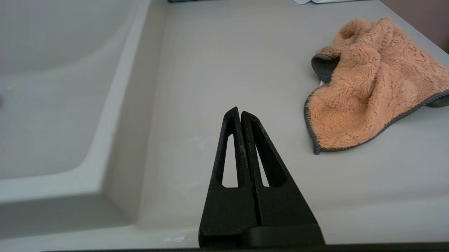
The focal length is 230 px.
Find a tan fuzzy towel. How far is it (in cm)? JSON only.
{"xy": [368, 90], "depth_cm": 22.1}
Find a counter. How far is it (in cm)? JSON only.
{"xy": [228, 62], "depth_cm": 29.2}
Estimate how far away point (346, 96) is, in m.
0.224
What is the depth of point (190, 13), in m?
0.374
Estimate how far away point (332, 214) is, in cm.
17.2
